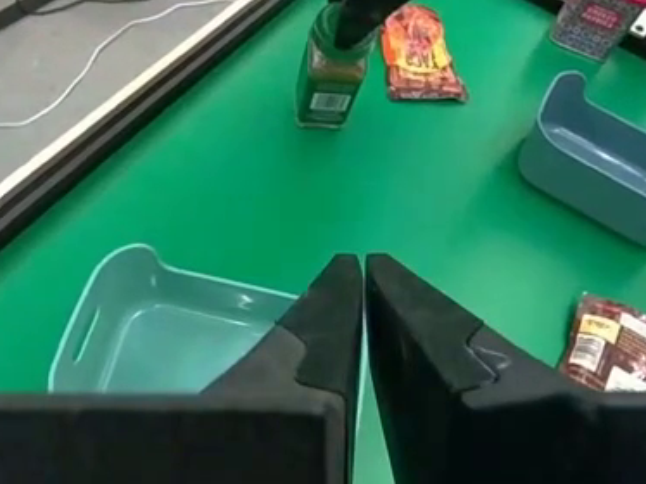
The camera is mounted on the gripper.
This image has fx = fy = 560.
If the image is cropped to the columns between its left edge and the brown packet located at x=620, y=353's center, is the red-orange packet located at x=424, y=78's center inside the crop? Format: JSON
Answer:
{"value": "yes"}
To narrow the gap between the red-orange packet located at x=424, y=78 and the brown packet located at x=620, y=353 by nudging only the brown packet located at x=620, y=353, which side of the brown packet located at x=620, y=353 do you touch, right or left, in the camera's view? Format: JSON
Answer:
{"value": "right"}
